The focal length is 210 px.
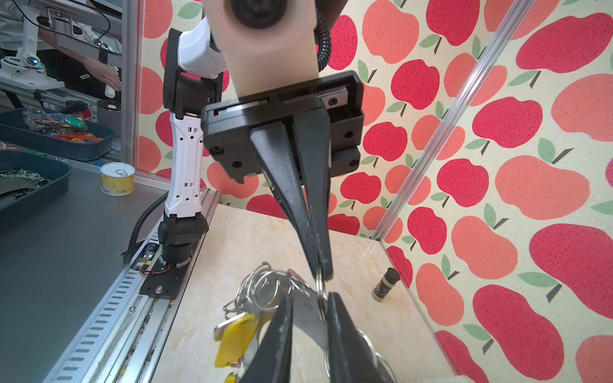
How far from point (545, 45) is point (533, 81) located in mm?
96

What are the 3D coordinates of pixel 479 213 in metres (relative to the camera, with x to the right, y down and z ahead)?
(0.522, 0.088, 0.660)

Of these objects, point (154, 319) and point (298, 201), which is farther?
point (154, 319)

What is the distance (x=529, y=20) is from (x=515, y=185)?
49.0 centimetres

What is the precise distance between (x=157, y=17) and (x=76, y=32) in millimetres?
290

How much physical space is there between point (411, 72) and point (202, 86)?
65.7 centimetres

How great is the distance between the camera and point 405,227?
0.91m

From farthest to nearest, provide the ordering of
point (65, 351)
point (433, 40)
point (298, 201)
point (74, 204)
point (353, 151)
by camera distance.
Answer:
point (433, 40) → point (74, 204) → point (65, 351) → point (353, 151) → point (298, 201)

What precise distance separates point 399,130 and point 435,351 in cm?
66.7

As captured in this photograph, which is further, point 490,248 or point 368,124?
point 368,124

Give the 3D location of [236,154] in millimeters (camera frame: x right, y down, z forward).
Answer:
(-47, -17, 139)

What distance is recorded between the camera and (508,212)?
1.945ft

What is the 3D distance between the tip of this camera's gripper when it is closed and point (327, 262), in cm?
1.9

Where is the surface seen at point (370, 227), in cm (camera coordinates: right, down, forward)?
(28.9, 20.1, 102.6)

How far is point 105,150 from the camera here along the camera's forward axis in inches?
29.29

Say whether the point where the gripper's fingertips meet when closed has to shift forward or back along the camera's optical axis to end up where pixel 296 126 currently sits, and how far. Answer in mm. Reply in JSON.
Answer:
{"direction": "forward", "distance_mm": 25}

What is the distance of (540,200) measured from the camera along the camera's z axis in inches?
21.19

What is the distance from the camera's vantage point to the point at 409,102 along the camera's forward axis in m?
0.77

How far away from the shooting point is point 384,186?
0.93 m

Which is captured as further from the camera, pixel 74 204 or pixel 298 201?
pixel 74 204

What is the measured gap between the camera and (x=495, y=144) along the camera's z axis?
666 mm

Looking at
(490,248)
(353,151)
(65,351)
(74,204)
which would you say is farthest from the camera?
(490,248)

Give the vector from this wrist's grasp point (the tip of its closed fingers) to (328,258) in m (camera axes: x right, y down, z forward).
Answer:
(0.010, -0.017, 0.006)

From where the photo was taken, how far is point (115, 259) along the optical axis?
1.566 feet

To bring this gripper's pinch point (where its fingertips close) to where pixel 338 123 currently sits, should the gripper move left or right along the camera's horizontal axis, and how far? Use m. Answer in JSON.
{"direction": "right", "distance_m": 0.021}

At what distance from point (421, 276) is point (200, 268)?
737 mm

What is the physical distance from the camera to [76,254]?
0.46 meters
